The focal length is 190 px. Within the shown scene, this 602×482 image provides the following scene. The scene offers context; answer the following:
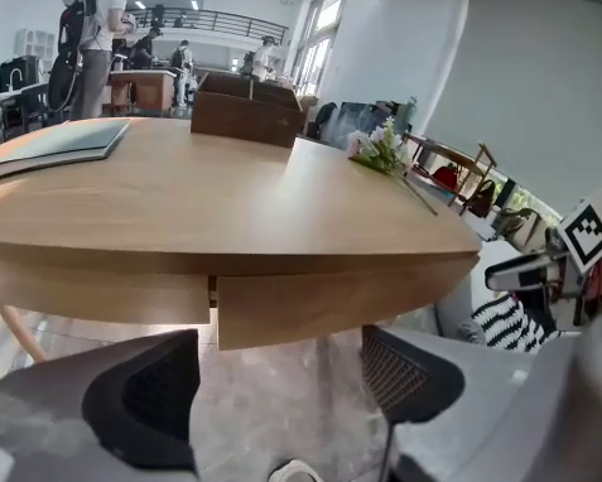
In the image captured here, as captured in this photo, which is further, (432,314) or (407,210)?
(432,314)

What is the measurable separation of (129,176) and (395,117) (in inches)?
72.57

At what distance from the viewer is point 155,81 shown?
1.16m

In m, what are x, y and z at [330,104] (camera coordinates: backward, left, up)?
(-2.306, -0.443, 1.901)

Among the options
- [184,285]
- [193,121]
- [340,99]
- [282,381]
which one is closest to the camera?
[184,285]

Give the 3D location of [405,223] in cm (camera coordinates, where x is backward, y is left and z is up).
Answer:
(-18.5, -10.7, 1.7)

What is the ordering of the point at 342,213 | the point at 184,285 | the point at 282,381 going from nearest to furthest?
the point at 184,285
the point at 342,213
the point at 282,381

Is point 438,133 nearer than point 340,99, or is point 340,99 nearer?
point 438,133

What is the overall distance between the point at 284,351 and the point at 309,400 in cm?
14.0

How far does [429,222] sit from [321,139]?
2770 mm

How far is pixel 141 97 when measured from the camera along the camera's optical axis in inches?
47.55

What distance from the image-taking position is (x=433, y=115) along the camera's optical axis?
4.552 ft

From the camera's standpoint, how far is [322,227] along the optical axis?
125mm

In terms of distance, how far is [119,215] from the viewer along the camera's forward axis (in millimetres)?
73

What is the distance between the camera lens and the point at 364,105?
1.34 m

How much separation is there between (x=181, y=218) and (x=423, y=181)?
5.372 ft

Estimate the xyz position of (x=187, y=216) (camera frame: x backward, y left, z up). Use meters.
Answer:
(-0.091, 0.061, 0.013)

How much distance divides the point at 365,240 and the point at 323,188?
86 millimetres

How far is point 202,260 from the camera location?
78 millimetres

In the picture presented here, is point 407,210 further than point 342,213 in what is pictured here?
Yes

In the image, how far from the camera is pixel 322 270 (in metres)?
0.11

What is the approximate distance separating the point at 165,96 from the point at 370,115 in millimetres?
1956

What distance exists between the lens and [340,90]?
2.40 meters
